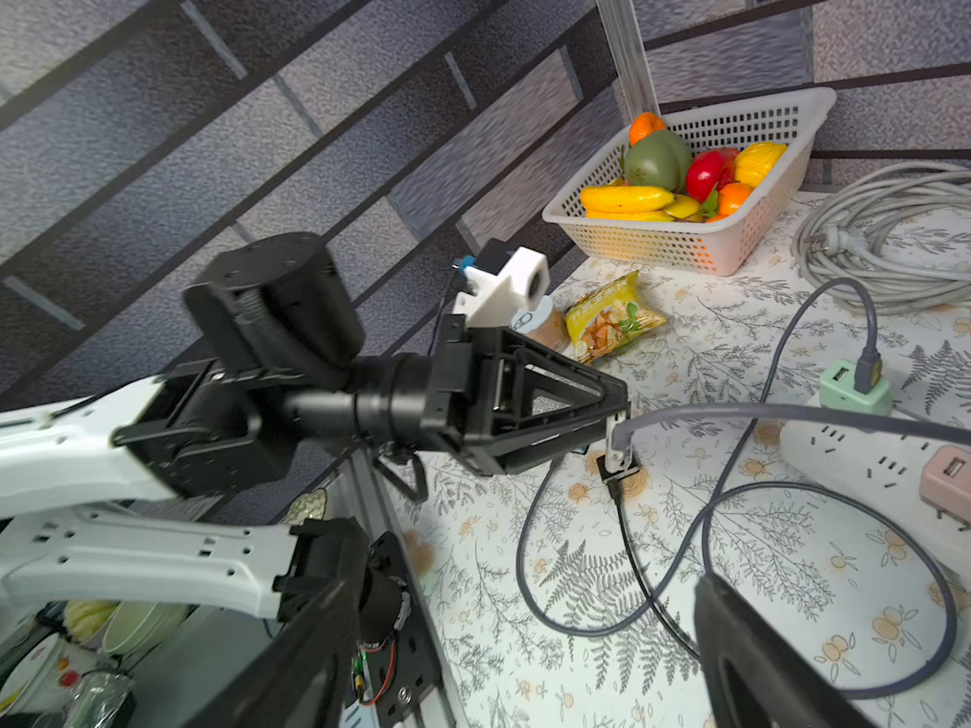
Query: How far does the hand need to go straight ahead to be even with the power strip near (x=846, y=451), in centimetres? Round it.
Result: 21 centimetres
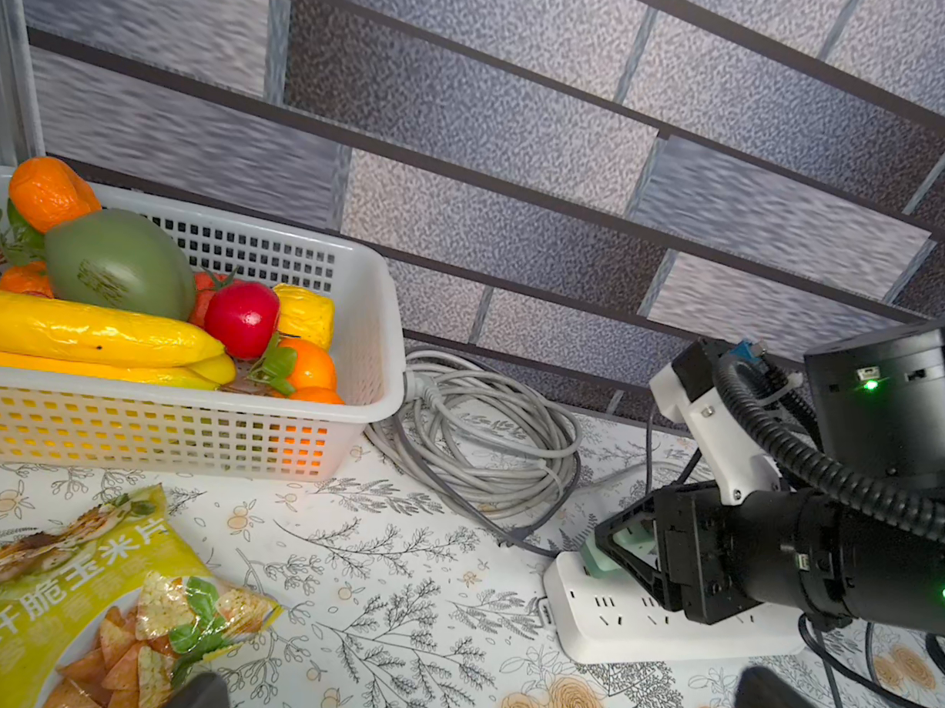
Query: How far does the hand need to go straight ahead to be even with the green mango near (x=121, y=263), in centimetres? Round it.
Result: 31 centimetres
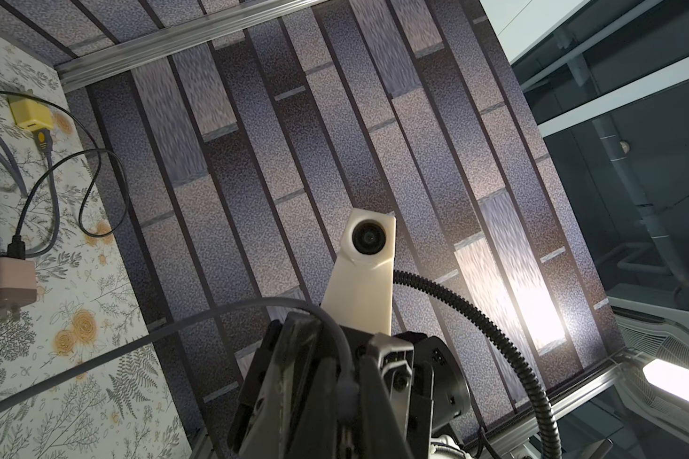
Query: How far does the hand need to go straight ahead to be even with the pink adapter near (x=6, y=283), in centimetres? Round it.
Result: 19 centimetres
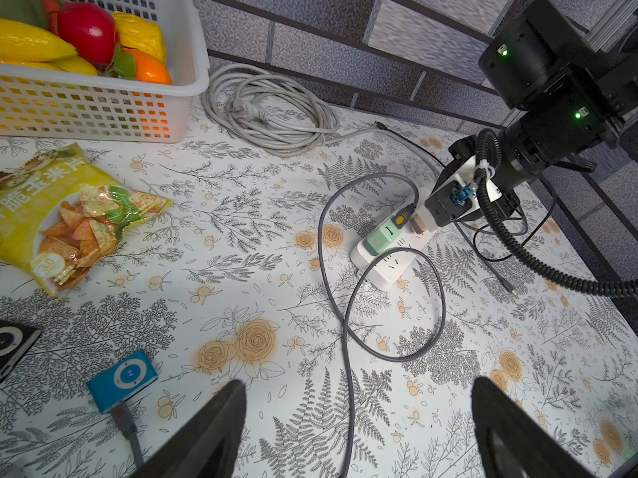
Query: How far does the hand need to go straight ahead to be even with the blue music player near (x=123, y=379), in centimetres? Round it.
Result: 9 centimetres
